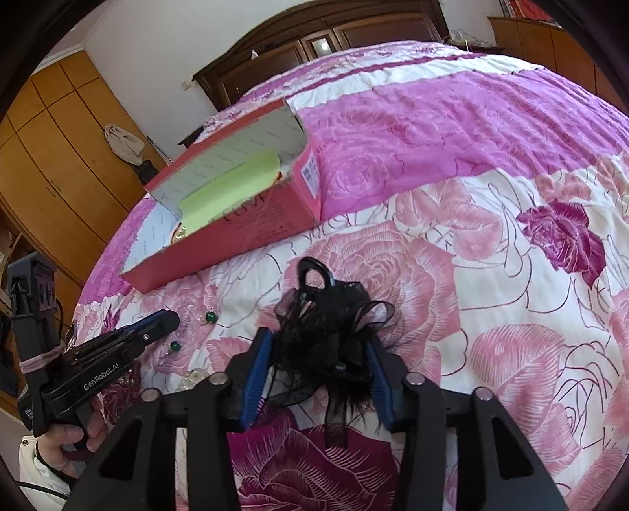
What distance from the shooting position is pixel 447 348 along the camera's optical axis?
0.316 feet

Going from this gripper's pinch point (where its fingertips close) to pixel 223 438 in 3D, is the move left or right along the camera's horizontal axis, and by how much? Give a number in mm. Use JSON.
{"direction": "left", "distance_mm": 27}

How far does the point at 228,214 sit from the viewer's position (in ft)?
0.577

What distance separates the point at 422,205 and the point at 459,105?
23.2cm

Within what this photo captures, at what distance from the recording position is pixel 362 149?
230 millimetres

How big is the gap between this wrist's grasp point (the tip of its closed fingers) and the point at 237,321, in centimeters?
7.1

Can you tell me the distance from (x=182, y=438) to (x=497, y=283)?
218mm

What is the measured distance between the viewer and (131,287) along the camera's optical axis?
0.317 m

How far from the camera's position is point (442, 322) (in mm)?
105

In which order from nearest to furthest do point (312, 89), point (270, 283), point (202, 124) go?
1. point (270, 283)
2. point (312, 89)
3. point (202, 124)

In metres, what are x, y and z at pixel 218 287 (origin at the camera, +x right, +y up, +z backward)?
(-0.086, -0.012, -0.202)

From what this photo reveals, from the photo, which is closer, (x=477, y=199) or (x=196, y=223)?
(x=477, y=199)

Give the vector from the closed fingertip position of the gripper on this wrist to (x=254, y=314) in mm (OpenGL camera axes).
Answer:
(-43, 7, -36)

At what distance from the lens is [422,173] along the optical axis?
0.548 feet

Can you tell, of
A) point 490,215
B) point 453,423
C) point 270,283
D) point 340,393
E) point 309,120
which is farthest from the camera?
point 309,120

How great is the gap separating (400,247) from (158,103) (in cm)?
255.9

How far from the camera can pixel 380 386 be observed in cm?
7.8

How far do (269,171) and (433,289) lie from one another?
0.861 feet

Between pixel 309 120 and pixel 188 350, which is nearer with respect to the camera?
pixel 188 350

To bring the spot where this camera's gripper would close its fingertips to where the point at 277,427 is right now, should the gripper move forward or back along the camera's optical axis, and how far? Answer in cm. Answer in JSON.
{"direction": "back", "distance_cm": 2.3}

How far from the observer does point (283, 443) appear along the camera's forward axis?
0.326 feet

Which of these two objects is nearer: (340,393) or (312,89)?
(340,393)

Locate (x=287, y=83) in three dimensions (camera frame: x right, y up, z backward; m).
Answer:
(-0.150, 1.048, -1.024)

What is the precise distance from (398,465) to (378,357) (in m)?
0.051

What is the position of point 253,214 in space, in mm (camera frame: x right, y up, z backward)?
(-48, 46, -180)

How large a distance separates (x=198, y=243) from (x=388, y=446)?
206 millimetres

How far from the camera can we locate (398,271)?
0.135m
